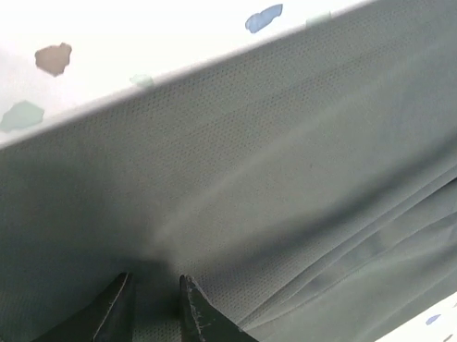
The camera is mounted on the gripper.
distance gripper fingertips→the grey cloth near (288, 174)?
0.077 m

